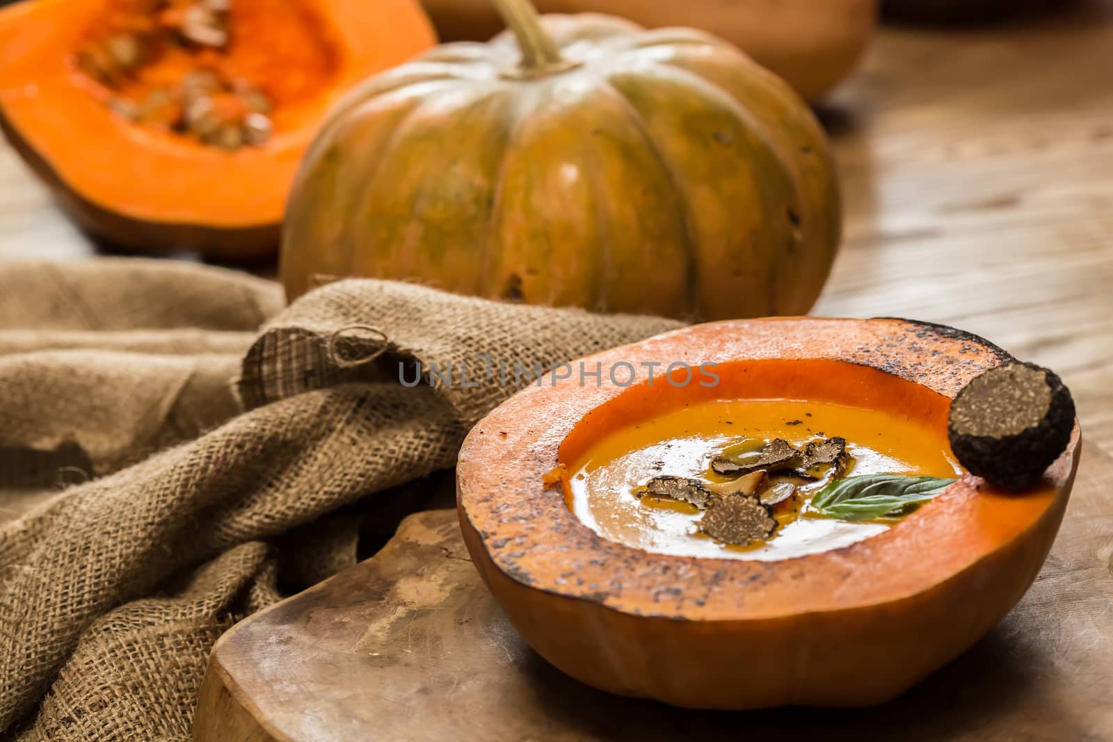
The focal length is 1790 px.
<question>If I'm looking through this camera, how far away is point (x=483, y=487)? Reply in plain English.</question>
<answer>Point (x=483, y=487) lies at roughly 62.4 centimeters from the camera.</answer>
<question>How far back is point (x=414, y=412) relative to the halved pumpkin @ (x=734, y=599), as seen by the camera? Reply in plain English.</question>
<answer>Behind the halved pumpkin @ (x=734, y=599), at a greater camera distance, sits point (x=414, y=412), by 24.4 centimeters.</answer>
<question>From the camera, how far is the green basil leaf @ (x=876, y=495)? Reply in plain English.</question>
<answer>The green basil leaf @ (x=876, y=495) appears at a camera distance of 60.0 centimeters.</answer>
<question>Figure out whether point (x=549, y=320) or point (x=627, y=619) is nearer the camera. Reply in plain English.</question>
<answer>Looking at point (x=627, y=619) and point (x=549, y=320), what sits nearer the lens is point (x=627, y=619).</answer>
